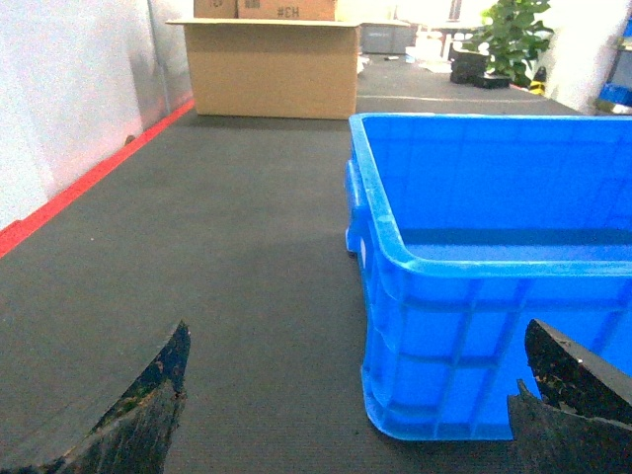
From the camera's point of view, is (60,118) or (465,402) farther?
(60,118)

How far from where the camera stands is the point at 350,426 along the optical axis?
0.31 meters

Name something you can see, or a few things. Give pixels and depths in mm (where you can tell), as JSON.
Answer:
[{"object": "brown cardboard carton", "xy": [271, 64]}, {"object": "dark grey floor mat", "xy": [227, 257], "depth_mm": 515}]

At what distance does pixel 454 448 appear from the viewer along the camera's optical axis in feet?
0.98

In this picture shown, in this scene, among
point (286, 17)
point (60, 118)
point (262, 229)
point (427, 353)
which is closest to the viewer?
point (427, 353)

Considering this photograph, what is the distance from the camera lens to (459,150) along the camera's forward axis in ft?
1.64

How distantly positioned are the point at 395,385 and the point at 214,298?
0.24 metres

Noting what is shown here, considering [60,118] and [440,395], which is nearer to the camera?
[440,395]

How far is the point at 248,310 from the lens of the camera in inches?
16.81

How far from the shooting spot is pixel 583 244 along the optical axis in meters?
0.54

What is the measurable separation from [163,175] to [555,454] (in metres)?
0.78

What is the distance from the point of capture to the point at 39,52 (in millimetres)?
659

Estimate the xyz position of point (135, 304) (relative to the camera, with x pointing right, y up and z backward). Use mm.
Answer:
(-207, -64, -436)

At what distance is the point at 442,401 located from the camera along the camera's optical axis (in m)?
0.28

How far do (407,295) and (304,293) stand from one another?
0.23 meters

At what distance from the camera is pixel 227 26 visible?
3.196ft

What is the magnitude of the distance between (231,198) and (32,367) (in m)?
0.38

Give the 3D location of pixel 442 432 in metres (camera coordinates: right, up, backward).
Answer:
(0.087, -0.137, -0.293)
